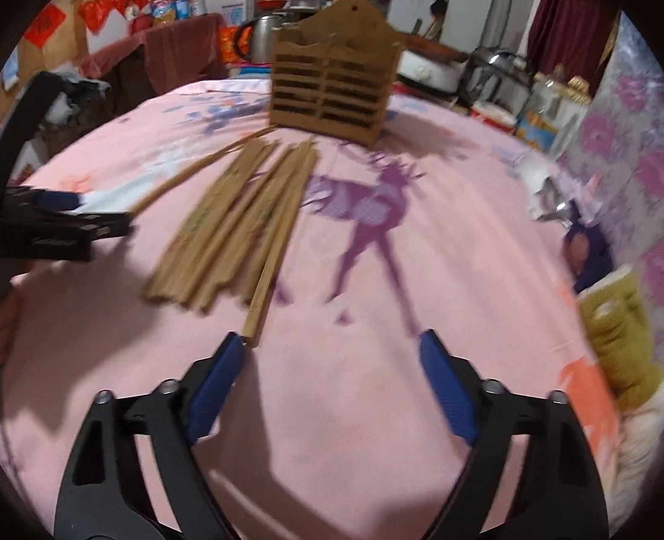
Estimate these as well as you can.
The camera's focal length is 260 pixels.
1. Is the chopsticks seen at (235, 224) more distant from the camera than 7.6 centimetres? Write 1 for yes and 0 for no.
1
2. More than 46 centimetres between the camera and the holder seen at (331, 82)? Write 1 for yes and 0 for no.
0
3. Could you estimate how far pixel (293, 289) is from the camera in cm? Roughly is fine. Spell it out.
fourteen centimetres
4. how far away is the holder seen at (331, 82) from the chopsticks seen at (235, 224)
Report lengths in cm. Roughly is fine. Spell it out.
twenty centimetres
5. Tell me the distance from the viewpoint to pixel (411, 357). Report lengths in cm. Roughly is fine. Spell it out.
twelve centimetres
